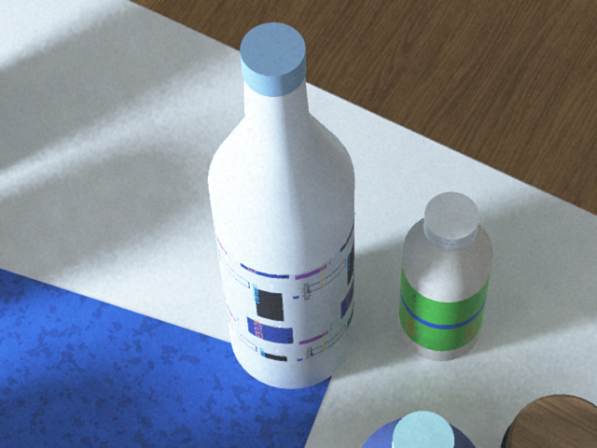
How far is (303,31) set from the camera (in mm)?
2086

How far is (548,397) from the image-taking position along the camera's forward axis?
0.883 metres

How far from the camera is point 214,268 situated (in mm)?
1041

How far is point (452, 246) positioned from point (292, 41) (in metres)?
0.194

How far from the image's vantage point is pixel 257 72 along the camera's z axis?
0.748m

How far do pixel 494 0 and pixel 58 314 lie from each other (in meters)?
1.197

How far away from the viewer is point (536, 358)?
1.004 meters

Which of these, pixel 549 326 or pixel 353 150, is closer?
pixel 549 326

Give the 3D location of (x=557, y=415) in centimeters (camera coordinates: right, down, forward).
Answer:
(13.8, 10.2, 87.7)

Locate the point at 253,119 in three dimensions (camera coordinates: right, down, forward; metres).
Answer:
(-0.022, -0.050, 0.787)

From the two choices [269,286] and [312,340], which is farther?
[312,340]

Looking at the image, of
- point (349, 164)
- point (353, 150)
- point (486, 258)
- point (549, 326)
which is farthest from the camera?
point (353, 150)

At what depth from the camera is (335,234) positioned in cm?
85.4

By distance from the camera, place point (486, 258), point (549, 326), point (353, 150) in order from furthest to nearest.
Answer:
1. point (353, 150)
2. point (549, 326)
3. point (486, 258)

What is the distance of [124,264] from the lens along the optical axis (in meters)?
1.044

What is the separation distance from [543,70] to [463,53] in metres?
0.102

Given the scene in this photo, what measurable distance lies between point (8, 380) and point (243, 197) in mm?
258

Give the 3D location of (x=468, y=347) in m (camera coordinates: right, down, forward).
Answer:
(0.104, 0.075, 1.002)

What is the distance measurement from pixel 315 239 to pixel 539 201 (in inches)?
10.31

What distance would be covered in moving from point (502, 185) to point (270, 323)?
0.221m

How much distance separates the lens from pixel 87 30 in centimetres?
113.3

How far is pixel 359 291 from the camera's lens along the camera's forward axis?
1030 millimetres
